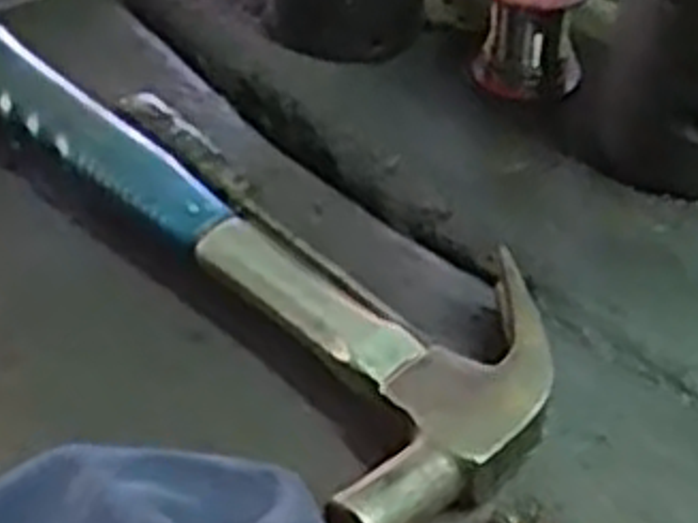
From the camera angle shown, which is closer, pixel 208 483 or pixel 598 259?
pixel 208 483

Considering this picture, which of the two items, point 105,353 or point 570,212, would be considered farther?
point 570,212

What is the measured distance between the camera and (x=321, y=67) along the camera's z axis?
26.20 inches

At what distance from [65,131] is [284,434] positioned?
6.92 inches

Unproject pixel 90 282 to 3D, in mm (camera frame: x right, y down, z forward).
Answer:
(-108, 9, 551)

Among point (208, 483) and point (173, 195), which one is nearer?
point (208, 483)

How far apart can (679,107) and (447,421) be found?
0.20 meters

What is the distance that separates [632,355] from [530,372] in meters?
0.07

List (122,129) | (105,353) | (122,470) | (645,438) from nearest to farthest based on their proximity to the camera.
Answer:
(122,470)
(645,438)
(105,353)
(122,129)

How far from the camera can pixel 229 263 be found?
51.1 centimetres

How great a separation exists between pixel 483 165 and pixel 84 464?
25.5cm

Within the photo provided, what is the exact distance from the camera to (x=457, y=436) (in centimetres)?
44.0

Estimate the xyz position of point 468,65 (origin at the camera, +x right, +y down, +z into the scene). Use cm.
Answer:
(6.2, -10.1, 66.8)

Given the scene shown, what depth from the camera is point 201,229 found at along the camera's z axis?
0.52 meters

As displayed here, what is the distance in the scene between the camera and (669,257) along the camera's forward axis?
54.8 cm

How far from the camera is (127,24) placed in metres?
0.69

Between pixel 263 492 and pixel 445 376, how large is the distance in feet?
0.27

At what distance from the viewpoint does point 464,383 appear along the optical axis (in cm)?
46.1

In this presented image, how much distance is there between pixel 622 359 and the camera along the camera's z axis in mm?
504

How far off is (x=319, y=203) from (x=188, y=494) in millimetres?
196

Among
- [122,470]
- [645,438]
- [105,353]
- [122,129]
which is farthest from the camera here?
[122,129]

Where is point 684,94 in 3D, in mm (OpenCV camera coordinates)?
(144, -72, 551)

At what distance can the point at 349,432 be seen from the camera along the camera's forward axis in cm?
48.9
